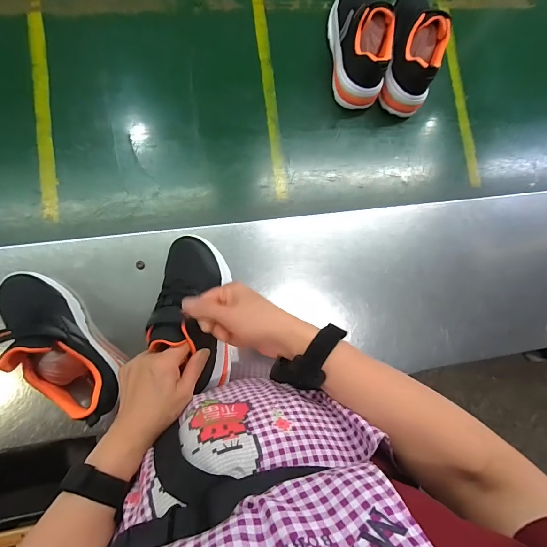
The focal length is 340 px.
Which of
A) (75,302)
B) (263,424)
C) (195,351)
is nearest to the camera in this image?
(263,424)

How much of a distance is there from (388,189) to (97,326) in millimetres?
504

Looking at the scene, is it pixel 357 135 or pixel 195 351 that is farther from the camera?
pixel 357 135

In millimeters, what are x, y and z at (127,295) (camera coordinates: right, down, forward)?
(-207, 32, 468)

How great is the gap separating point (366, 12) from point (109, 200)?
0.462 m

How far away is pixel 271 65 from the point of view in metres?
0.578

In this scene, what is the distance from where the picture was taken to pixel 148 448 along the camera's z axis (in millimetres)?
315

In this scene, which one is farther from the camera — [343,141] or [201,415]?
[343,141]

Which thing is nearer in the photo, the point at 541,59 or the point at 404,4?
the point at 404,4

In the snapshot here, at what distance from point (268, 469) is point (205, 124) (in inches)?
19.93

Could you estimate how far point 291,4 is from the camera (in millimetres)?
601

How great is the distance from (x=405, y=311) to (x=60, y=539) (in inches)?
19.85

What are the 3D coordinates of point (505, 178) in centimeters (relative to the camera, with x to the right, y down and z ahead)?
(41.3, -16.7, 62.0)

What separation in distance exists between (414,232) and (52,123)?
0.588 metres

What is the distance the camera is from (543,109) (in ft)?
2.145

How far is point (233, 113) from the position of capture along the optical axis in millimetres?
563

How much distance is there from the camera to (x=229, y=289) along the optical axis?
353 millimetres

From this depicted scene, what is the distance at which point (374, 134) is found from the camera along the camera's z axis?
0.604 meters

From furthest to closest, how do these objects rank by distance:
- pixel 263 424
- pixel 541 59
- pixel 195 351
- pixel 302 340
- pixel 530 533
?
pixel 541 59
pixel 195 351
pixel 302 340
pixel 263 424
pixel 530 533

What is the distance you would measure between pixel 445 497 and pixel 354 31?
1.993 ft

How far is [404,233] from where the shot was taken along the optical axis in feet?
1.814

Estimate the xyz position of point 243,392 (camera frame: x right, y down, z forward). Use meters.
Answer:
(-0.032, 0.127, 0.348)

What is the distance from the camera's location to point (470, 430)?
0.907 feet
